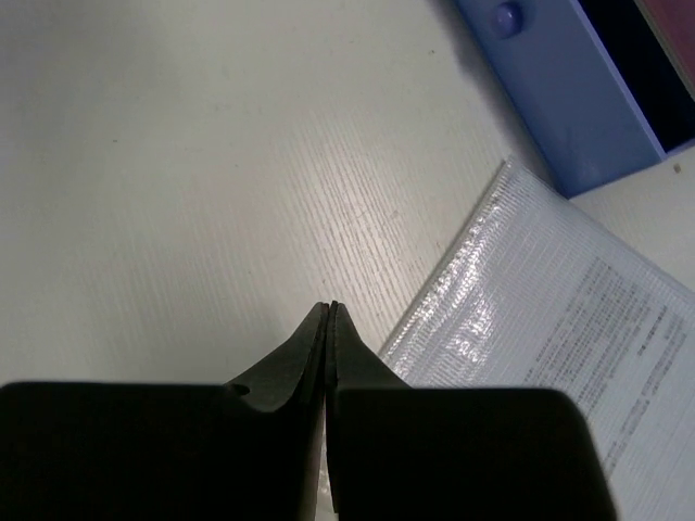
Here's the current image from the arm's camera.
What's the distance to the point at (383, 165) from the camera position?
10.5 in.

How far off is the pouch seen at (543, 315) from the point at (223, 79)?
9.7 in.

i need the depth for the point at (21, 188)
9.5 in.

What is the distance between the camera and the pouch seen at (543, 315)?
10.5 in.

Distance of the point at (89, 294) from the lens?
9.4 in.

Depth to the point at (392, 49), please.
10.9 in.

Distance of the point at (552, 228) from the lens?
10.7 in.

